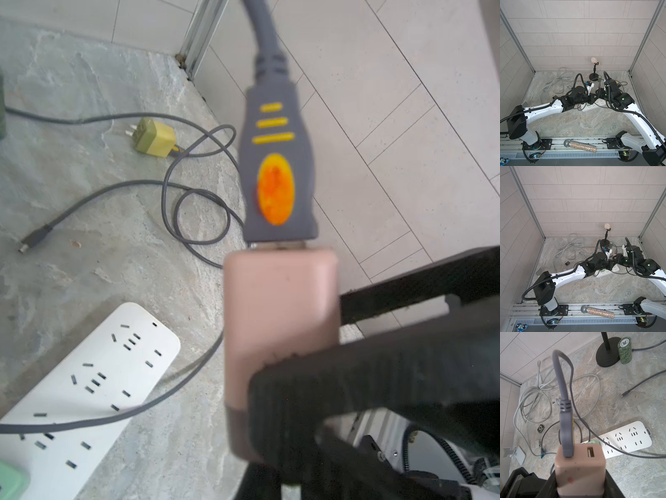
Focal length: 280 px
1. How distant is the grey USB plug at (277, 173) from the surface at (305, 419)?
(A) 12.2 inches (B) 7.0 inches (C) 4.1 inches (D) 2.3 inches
D
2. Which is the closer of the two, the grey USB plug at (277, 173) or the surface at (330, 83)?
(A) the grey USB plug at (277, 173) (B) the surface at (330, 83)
A
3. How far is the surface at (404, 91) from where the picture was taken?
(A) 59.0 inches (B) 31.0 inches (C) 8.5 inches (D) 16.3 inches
D
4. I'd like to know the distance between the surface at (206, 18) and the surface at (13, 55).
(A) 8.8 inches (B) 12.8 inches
B
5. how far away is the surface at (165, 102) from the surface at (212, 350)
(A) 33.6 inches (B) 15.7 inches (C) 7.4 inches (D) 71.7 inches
B
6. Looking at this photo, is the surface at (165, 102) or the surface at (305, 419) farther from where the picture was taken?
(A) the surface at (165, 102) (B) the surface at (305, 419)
A
